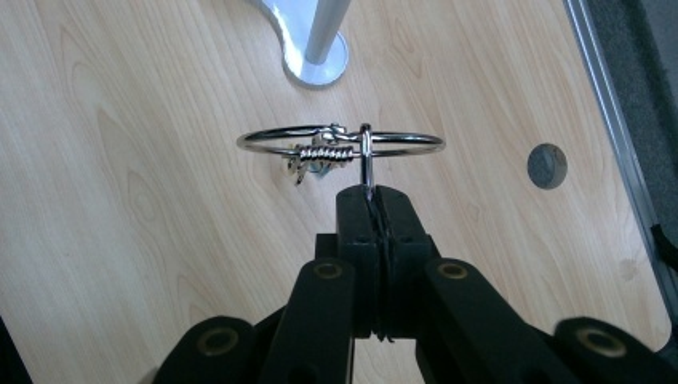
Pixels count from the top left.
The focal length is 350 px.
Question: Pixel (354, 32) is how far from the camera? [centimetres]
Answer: ~32.6cm

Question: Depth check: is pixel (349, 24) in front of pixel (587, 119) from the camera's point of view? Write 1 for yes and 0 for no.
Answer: 1

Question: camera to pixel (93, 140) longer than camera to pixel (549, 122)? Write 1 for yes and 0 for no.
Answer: 0

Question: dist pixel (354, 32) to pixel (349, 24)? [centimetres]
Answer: ~0.9cm

